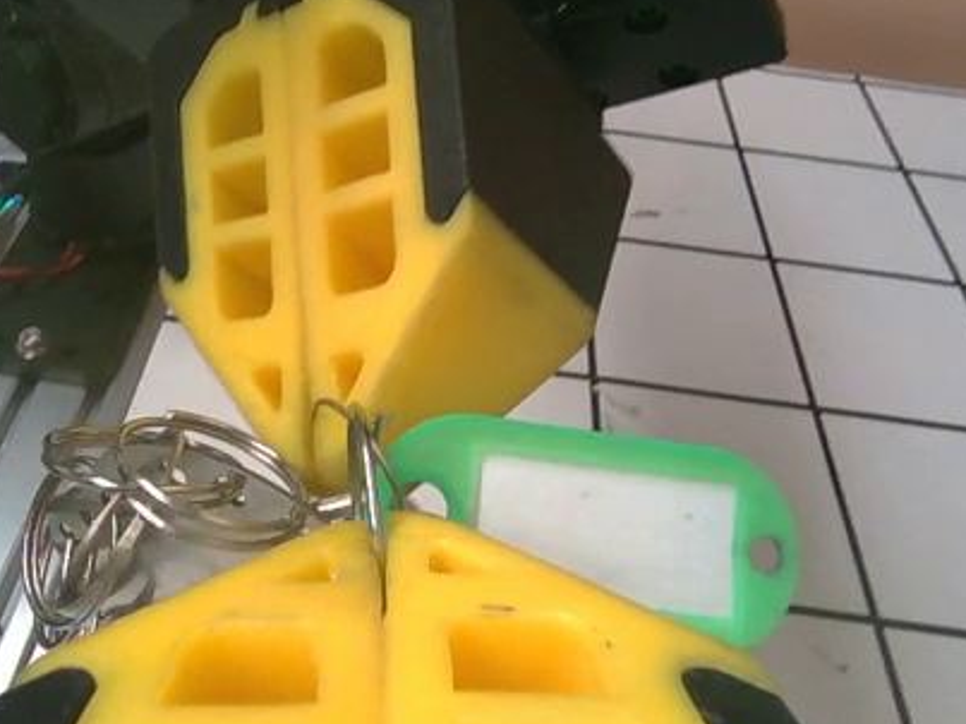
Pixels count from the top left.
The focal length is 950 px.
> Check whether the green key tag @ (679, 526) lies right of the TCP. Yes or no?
Yes.
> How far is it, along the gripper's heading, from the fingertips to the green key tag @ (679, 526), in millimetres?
8mm.
